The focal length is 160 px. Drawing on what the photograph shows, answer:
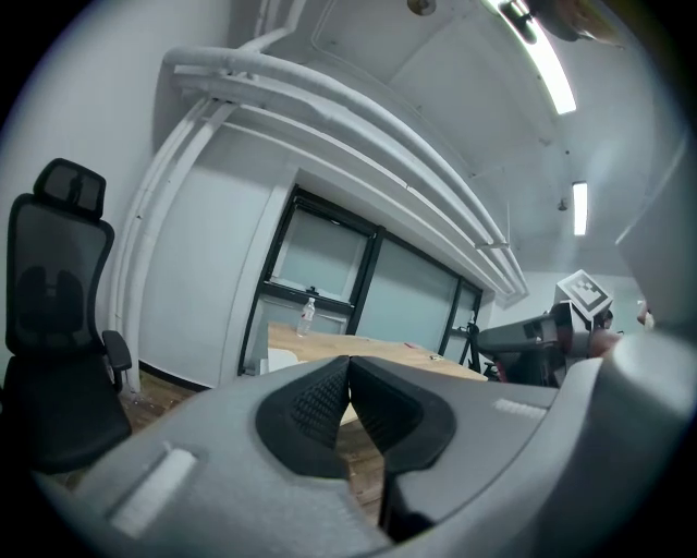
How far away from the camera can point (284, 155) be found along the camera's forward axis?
1002 mm

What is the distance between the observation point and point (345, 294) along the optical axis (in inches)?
63.98

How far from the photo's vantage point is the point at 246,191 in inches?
36.44

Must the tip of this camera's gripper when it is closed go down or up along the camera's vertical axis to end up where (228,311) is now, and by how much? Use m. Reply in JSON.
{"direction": "down", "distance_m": 0.168}

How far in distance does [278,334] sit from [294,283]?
0.655 metres

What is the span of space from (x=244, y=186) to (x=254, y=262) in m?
0.520

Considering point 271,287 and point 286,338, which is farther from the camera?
point 271,287

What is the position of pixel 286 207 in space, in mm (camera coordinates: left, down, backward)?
(514, -584, -1278)

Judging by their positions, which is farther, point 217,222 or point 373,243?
point 373,243

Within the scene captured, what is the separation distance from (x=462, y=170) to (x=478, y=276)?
160.5 cm

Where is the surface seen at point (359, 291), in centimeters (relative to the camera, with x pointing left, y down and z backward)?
(-11.4, 14.0, -159.2)

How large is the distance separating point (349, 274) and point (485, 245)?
164.1 centimetres

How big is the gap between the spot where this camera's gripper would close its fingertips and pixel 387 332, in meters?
1.892

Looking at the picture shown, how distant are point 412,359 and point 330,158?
162.6 cm

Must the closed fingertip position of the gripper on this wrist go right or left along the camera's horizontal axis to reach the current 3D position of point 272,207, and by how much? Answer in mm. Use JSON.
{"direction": "left", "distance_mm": 506}

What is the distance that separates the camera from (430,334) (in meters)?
2.209

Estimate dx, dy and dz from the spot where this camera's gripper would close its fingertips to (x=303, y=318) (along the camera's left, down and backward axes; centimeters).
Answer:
(26.2, 18.3, -79.0)

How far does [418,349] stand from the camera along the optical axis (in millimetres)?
1357

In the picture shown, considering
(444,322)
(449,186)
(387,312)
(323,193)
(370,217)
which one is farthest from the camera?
(444,322)

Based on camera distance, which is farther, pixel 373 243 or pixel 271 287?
pixel 373 243

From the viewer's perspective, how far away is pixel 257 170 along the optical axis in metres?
0.939

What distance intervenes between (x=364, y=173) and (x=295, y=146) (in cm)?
58.8

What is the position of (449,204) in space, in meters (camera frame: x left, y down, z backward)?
(-0.874, -0.631, -1.230)

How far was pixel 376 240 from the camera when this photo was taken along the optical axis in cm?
163.1

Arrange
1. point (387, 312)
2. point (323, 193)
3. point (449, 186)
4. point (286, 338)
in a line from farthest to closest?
point (387, 312) > point (323, 193) > point (449, 186) > point (286, 338)

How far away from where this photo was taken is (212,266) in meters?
0.873

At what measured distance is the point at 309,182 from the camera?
1.217 meters
